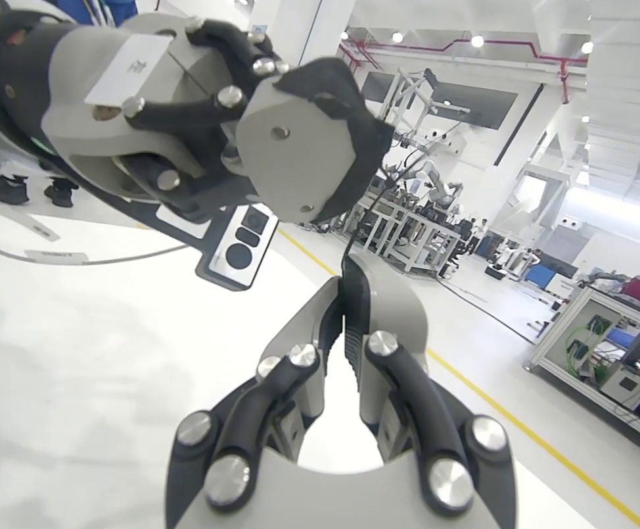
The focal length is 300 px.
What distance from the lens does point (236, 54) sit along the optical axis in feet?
0.376

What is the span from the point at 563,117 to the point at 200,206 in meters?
7.516

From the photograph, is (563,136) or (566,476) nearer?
(566,476)

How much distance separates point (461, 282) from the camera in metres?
4.746

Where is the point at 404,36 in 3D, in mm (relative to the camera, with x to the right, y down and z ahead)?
(1706, -4502, 5852)

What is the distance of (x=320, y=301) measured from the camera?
10.9 centimetres

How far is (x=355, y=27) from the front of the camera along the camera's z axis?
6.068 m

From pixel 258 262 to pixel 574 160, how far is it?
7.507 meters

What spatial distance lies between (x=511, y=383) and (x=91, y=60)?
9.170ft

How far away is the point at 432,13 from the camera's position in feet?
17.512

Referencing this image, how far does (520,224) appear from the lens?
563.9cm

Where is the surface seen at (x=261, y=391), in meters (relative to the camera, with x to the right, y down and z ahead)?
(-0.015, 0.033, 0.075)

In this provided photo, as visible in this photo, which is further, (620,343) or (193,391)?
(620,343)

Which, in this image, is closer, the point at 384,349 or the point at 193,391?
the point at 384,349

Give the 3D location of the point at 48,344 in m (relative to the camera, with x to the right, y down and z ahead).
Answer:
(-0.242, 0.073, 0.280)

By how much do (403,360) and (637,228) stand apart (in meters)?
7.563

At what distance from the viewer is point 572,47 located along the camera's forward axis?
178.46 inches

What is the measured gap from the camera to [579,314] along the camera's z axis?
7.995ft

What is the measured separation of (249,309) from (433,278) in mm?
4454

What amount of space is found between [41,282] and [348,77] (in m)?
0.411

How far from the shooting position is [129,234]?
1.710 ft

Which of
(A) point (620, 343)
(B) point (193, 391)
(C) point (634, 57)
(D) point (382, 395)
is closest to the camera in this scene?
(D) point (382, 395)

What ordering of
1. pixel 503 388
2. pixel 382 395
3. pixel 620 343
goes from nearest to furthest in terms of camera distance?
pixel 382 395 → pixel 503 388 → pixel 620 343
